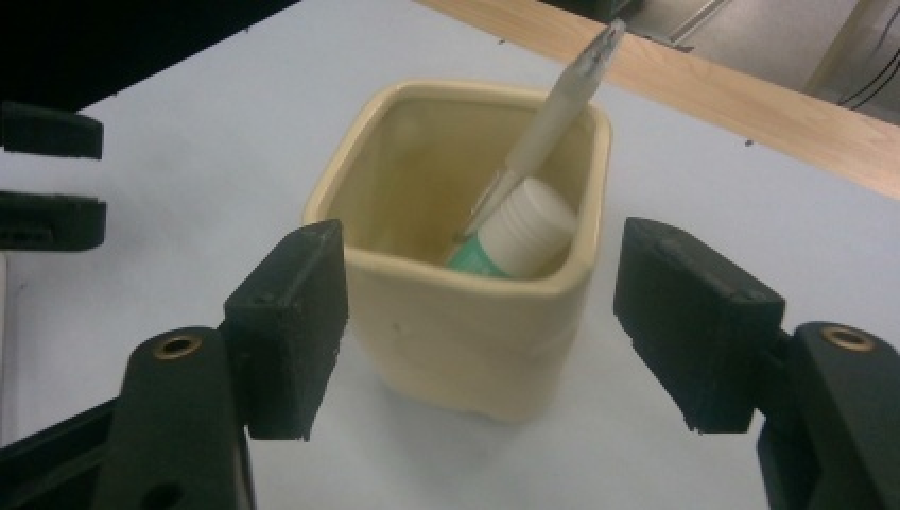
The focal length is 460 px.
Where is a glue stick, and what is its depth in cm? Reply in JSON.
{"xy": [527, 232], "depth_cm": 15.4}
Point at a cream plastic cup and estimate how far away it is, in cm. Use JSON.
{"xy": [468, 334], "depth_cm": 13.2}
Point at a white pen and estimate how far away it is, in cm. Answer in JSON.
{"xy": [576, 86], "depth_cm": 13.5}
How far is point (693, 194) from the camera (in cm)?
26.4
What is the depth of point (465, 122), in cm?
16.6
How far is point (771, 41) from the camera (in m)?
1.58
